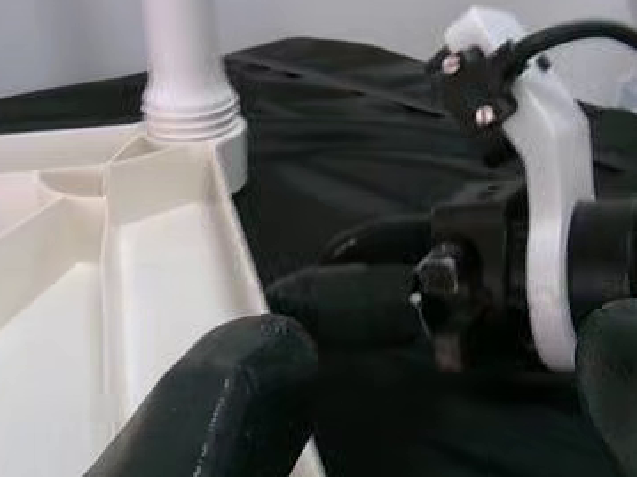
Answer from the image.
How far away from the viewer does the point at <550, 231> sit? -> 20.5 cm.
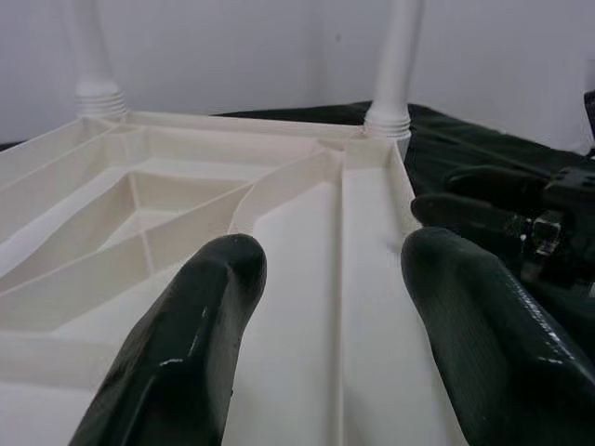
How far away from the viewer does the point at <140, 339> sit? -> 6.0 cm.
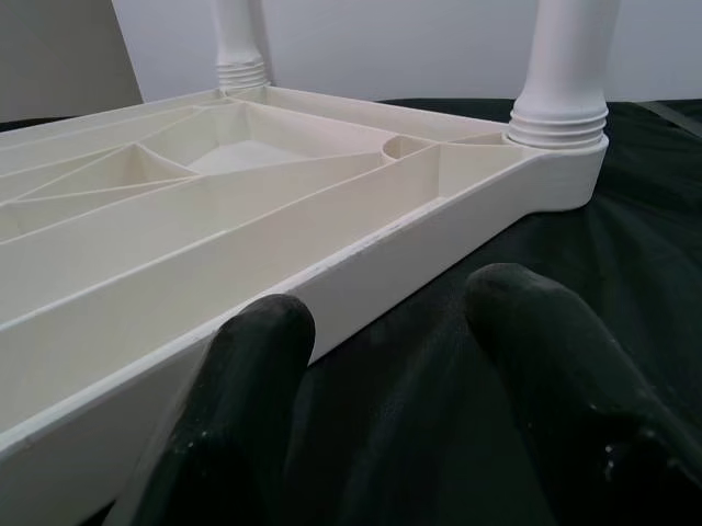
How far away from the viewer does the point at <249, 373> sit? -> 6.8 cm.
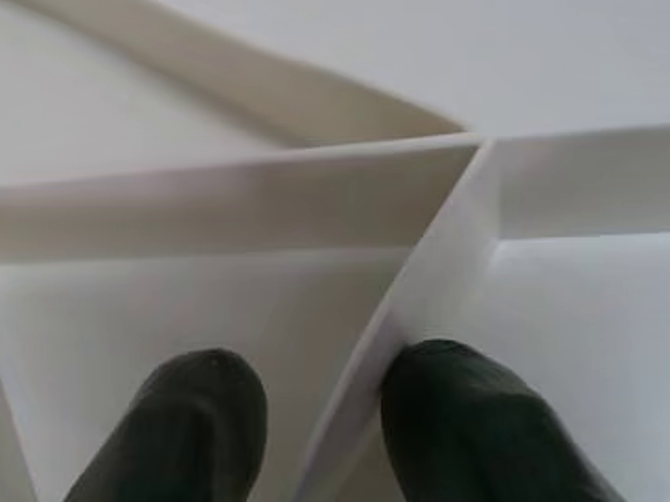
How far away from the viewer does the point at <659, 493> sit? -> 9.5 cm.
